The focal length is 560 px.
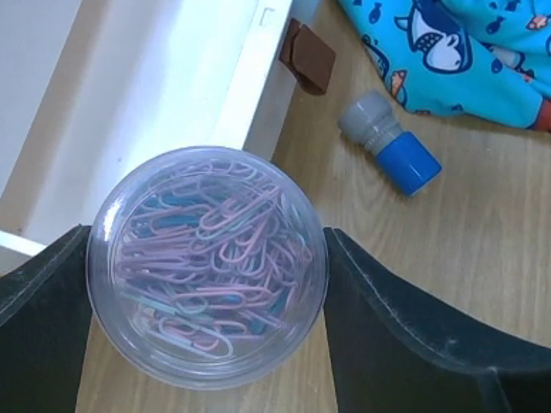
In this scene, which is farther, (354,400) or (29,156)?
(29,156)

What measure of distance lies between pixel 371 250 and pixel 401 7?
0.156m

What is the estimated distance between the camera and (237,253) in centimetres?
13.0

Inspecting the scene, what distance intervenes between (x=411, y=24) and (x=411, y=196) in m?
0.109

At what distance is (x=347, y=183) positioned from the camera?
35.9 centimetres

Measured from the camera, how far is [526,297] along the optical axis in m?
0.336

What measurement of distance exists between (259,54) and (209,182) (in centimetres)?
10.2

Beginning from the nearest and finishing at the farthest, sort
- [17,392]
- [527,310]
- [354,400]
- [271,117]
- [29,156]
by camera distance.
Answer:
[17,392], [354,400], [271,117], [29,156], [527,310]

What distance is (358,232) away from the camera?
1.154 ft

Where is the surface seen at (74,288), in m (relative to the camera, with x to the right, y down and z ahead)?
(-0.045, 0.018, 0.122)

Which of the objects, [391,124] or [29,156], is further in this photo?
[391,124]

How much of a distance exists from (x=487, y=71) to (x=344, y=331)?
0.884ft

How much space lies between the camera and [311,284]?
5.26 inches

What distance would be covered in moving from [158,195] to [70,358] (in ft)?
0.136

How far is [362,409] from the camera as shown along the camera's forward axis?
0.105 m

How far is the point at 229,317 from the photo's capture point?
13.0 centimetres

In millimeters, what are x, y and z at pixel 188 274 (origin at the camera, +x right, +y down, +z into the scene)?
(-20, 16, 129)

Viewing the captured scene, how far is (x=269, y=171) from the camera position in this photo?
13.9cm

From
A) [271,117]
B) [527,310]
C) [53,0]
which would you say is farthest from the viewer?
[527,310]

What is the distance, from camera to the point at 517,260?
34.1 cm

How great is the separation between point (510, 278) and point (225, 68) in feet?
0.677

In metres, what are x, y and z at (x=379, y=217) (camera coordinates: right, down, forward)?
(0.064, 0.007, 0.352)

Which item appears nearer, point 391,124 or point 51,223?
point 51,223
